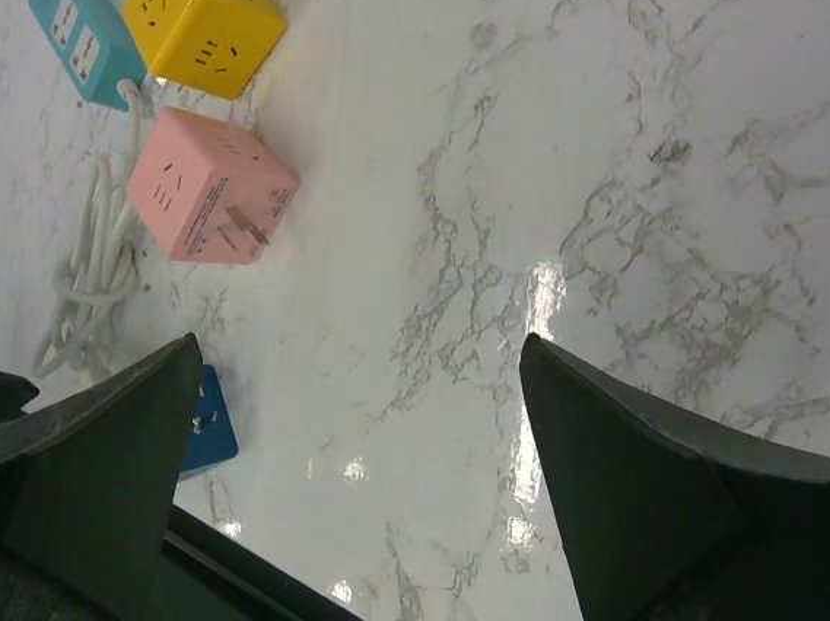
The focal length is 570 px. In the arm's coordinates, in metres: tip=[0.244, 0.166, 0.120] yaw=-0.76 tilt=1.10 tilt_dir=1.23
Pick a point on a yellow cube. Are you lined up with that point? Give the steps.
Yellow cube: pixel (202, 16)
Going straight down, the gripper lands at: (524, 340)
Error right in the image ≈ -0.144 m
Error up in the image ≈ 0.165 m
Image right, in the arm's axes = (cos(yaw), sin(yaw)) = (cos(-0.76), sin(-0.76)) = (0.725, -0.689)
Image up, in the arm's axes = (-sin(yaw), cos(yaw)) = (0.689, 0.725)
Move = error right · image right + error up · image up = -0.144 · (0.725, -0.689) + 0.165 · (0.689, 0.725) = (0.009, 0.219) m
Target = tip + move = (0.244, 0.166) + (0.009, 0.219) = (0.253, 0.385) m
Distance to move = √(0.009² + 0.219²) = 0.219 m
Lined up (within 0.02 m)? 0.219 ≥ 0.02, so no
